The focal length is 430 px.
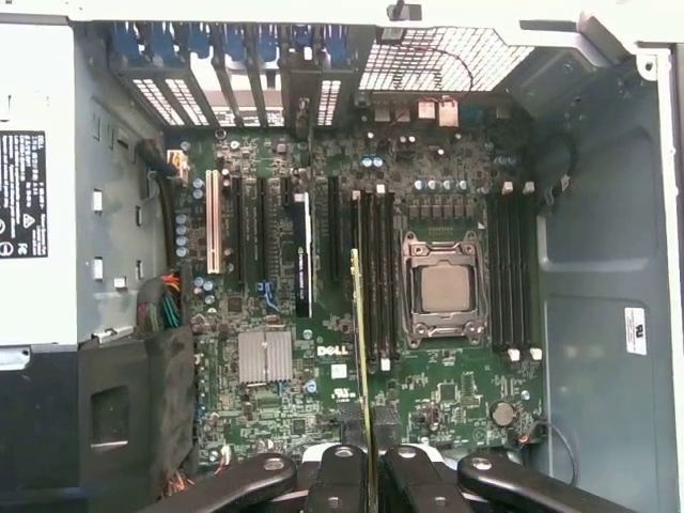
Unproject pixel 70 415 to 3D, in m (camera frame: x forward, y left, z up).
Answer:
(0.207, 0.134, -0.076)

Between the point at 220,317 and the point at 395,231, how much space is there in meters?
0.170

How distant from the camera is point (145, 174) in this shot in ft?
1.040

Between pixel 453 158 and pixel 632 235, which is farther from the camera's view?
pixel 453 158

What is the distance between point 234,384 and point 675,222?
0.332 meters

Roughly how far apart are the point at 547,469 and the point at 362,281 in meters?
0.239

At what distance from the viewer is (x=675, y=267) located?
24.1 cm

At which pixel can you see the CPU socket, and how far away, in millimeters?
(445, 289), 373 millimeters

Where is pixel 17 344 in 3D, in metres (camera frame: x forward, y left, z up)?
(0.208, 0.160, -0.041)

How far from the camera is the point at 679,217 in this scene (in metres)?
0.240

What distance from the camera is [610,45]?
0.815 ft

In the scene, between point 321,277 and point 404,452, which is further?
point 321,277

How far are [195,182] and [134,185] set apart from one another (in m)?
0.066

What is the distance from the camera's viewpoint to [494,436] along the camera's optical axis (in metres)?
0.379

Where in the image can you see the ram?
[361, 331]

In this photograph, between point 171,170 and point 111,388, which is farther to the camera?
point 171,170

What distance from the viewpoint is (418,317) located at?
37.0 cm

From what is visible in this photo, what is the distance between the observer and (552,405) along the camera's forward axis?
0.375 metres

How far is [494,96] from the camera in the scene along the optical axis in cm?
35.9
